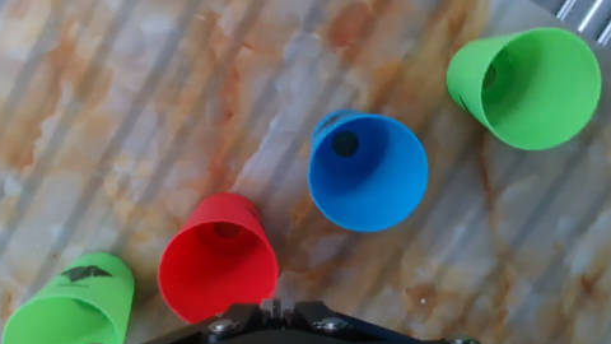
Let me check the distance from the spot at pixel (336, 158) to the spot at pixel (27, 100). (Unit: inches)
9.2 in
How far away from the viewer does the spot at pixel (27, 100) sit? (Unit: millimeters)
415 mm
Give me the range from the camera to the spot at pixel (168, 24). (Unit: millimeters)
411 mm
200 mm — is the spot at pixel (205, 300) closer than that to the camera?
no
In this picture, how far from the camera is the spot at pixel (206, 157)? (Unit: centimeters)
43.8 cm
